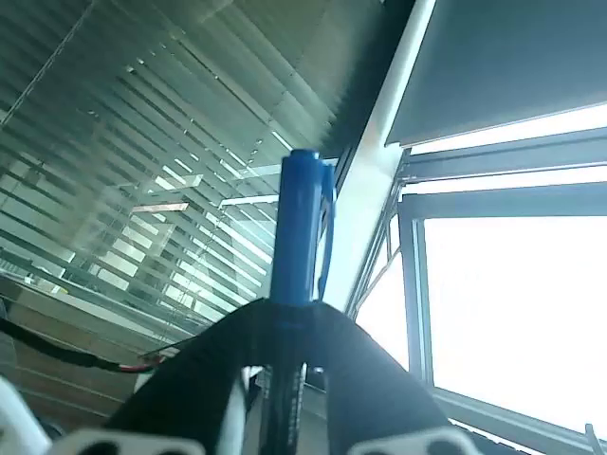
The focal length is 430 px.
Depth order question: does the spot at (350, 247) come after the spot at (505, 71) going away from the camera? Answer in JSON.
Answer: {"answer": true}
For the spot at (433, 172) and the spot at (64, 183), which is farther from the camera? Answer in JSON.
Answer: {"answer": "spot at (433, 172)"}
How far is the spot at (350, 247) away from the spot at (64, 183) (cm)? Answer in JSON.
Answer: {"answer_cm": 48.1}
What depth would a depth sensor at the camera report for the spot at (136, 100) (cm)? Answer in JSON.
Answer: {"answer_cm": 63.4}
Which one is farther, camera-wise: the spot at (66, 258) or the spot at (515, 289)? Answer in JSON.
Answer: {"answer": "spot at (515, 289)"}
